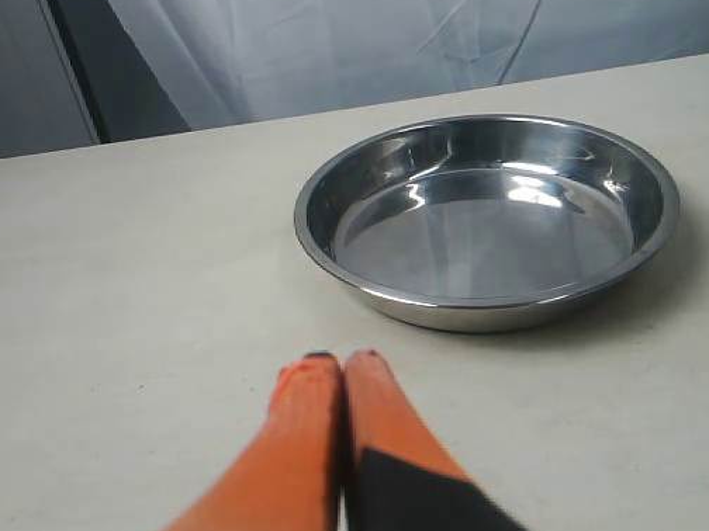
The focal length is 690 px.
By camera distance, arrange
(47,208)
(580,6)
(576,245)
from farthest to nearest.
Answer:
1. (580,6)
2. (47,208)
3. (576,245)

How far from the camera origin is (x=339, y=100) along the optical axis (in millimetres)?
801

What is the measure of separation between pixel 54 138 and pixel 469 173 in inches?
25.38

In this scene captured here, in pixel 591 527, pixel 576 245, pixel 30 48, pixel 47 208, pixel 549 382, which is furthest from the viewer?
pixel 30 48

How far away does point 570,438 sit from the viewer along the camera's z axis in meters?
0.34

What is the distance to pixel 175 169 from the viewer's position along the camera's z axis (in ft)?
2.07

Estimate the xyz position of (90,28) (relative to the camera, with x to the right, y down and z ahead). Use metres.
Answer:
(-0.326, -0.293, 0.834)

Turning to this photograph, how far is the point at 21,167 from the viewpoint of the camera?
0.68m

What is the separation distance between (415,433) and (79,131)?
3.067ft

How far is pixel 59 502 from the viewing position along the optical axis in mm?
346

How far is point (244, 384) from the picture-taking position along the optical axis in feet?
1.29

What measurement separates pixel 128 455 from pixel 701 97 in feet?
1.72

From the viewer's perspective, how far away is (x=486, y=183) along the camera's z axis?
20.57 inches

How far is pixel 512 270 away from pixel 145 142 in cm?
41.8

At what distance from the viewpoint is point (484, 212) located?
0.50m

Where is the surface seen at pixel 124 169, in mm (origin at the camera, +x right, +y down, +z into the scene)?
(-217, -91, 646)

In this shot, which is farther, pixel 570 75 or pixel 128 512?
pixel 570 75

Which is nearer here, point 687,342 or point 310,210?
point 687,342

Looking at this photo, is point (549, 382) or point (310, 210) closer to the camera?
point (549, 382)

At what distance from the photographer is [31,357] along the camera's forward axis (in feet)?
1.43

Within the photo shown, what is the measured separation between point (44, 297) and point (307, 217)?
199 millimetres

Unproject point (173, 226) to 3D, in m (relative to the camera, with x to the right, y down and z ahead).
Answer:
(-0.143, -0.031, 0.544)

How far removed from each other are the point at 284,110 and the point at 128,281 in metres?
0.39
